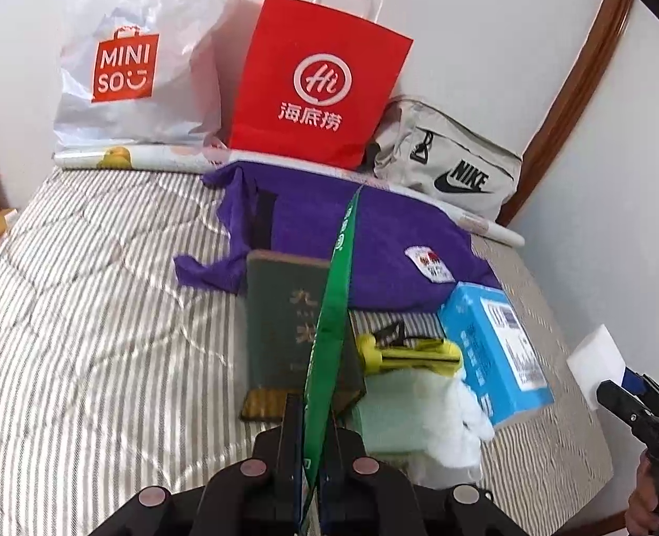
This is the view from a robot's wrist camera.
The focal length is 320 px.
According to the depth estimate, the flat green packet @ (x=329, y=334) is 4 inches from the camera.
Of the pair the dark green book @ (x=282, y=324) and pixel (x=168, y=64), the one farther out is pixel (x=168, y=64).
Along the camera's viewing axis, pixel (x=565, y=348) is 19 inches out.
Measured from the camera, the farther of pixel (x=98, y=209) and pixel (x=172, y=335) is pixel (x=98, y=209).
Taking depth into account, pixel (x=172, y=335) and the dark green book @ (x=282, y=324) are 4 inches apart.
